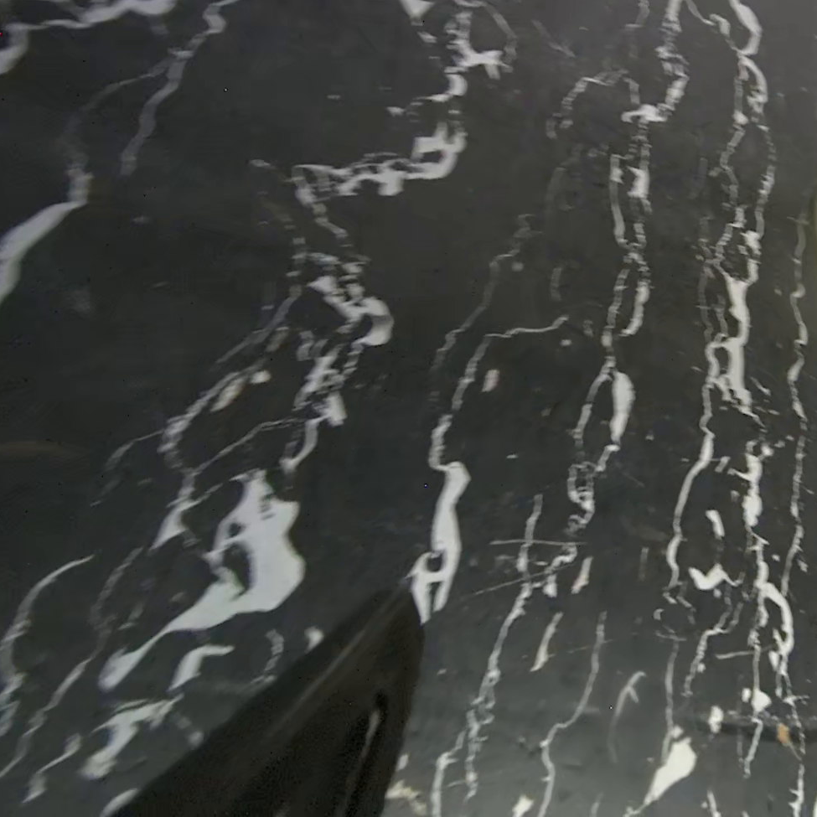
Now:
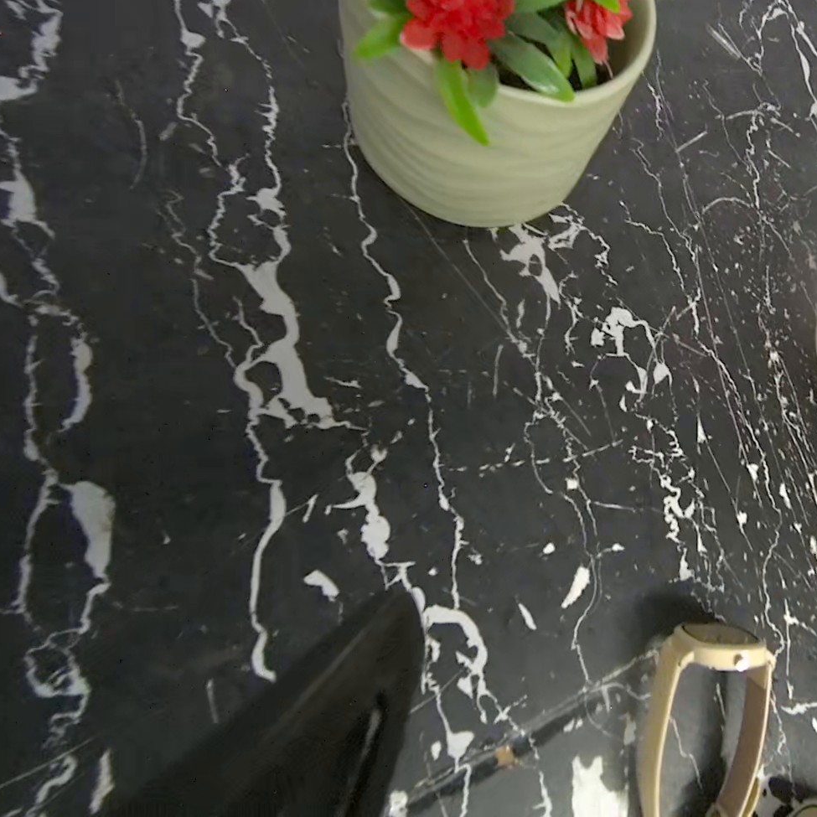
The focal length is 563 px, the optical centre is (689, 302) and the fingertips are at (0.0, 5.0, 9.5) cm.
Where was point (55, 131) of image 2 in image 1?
[666, 149]
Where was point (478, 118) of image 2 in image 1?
out of view
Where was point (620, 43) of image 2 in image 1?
out of view
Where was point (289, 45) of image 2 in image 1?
[787, 142]
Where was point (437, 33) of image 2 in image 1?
out of view
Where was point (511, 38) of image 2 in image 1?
out of view
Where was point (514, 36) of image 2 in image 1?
out of view
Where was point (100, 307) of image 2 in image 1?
[659, 267]
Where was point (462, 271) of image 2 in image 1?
out of view
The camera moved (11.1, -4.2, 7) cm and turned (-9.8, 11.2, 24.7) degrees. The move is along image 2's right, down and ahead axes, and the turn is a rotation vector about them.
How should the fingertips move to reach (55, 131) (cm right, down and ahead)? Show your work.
Same point in image 1: (666, 149)
Lens distortion: small
With the camera's turn undone = (666, 149) rotated by (9.8, -11.2, -24.7) degrees = (460, 85)
Parallax in x = 460 − 55 = 405 px
Pixels from centre = 460 − 689 = -229 px
Depth = (focal length × move right − pixels from centre × move ahead) / parallax = (563 × 11.1 − (-229) × 7) / 405 = (6249.3 − (-1603)) / 405 = 7852.3 / 405 = 19.4 cm
Right of the camera ≈ -21.9 cm
Down from the camera ≈ -5.5 cm
Offset = (right, down, depth) − fingertips = (-21.9, -5.5, 19.4) − (0.0, 5.0, 9.5) = (-21.9, -10.5, 9.9) cm
Between the fingers? no
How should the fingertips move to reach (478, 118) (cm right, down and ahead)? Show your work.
Same point in image 1: out of view, so can't triangulate
Estimated depth ≈ 15.9 cm
Right of the camera ≈ -6.0 cm
Down from the camera ≈ -4.9 cm
Offset = (right, down, depth) − fingertips = (-6.0, -4.9, 15.9) − (0.0, 5.0, 9.5) = (-6.0, -9.9, 6.4) cm
Between the fingers? no
